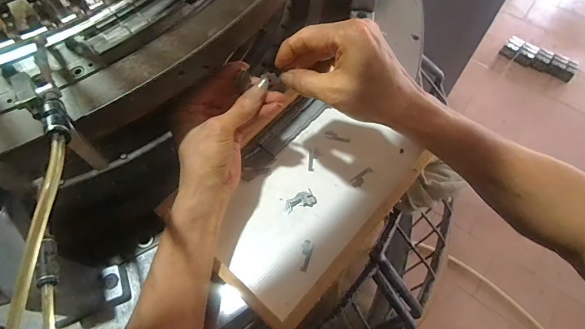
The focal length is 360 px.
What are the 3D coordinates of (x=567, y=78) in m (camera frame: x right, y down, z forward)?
(1.584, -0.498, 2.050)

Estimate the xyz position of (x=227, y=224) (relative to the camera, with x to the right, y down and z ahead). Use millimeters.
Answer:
(-76, 70, 415)

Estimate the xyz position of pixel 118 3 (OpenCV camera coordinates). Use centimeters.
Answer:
(-16.2, -15.0, 33.2)

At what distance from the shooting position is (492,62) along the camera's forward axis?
211.5cm

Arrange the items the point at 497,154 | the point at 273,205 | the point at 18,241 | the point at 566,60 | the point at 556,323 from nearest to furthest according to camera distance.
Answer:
the point at 18,241 → the point at 497,154 → the point at 273,205 → the point at 556,323 → the point at 566,60

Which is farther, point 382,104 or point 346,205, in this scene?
point 346,205

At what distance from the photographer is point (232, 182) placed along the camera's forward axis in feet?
1.21

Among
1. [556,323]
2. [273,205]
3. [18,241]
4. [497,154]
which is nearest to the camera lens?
[18,241]

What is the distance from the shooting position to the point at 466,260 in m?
1.61

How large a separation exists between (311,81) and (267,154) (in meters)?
0.16

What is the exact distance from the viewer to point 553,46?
2178 millimetres

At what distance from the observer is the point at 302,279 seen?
0.39m

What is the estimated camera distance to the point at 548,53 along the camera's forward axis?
81.57 inches

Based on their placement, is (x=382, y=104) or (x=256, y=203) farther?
(x=256, y=203)

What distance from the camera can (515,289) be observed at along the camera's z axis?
1524 mm

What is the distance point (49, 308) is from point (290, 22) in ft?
1.62

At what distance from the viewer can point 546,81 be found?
82.29 inches

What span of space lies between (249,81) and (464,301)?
5.121 feet

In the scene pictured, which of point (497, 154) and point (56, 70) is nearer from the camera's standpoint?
point (56, 70)

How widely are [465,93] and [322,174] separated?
189.8 centimetres

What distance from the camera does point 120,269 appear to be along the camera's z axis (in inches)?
15.45

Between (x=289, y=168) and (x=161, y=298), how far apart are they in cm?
20.9

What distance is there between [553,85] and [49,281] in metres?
2.57
